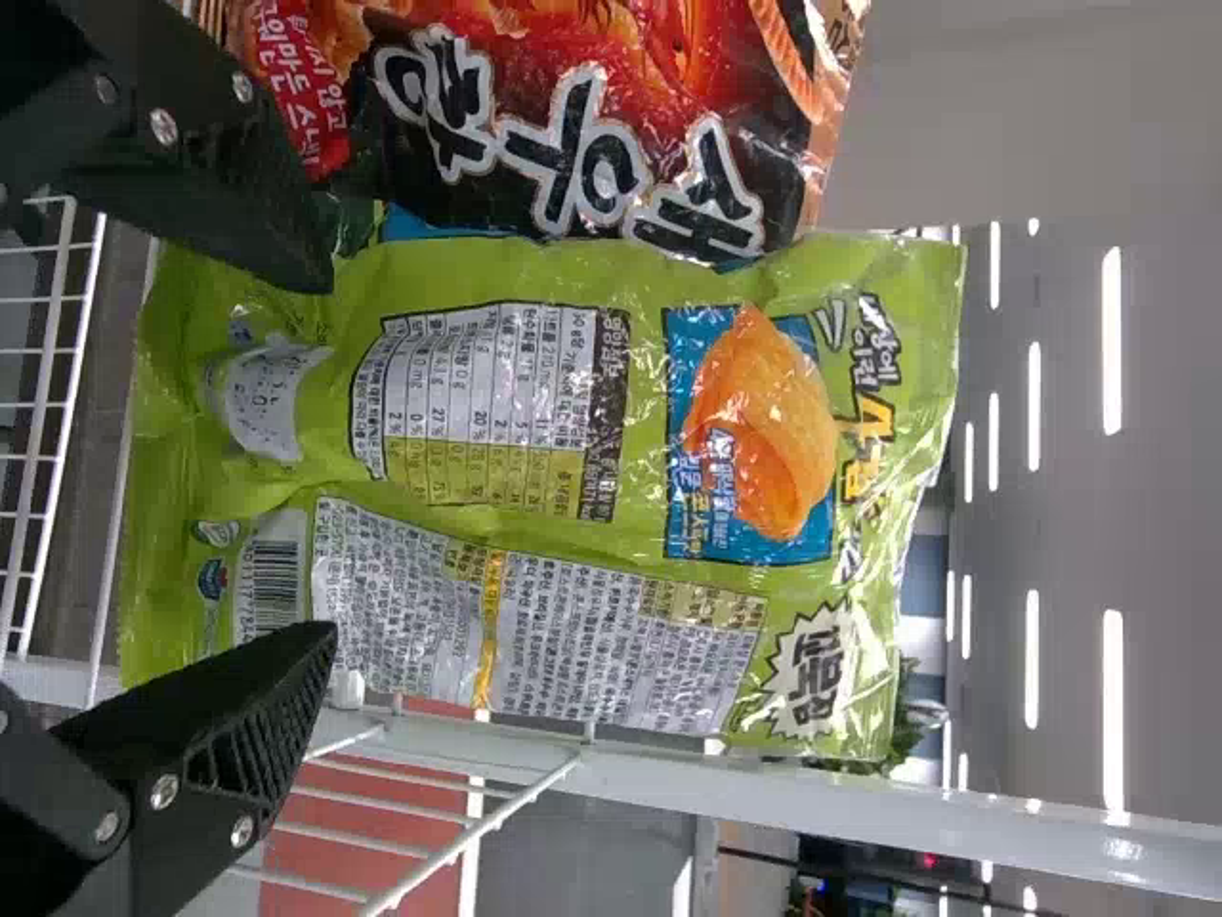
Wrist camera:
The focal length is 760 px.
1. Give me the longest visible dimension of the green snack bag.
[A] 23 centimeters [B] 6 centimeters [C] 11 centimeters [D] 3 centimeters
[A] 23 centimeters
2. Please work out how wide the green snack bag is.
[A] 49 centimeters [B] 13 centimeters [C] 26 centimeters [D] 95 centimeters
[B] 13 centimeters
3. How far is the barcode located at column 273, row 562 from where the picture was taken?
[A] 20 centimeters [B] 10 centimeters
[A] 20 centimeters
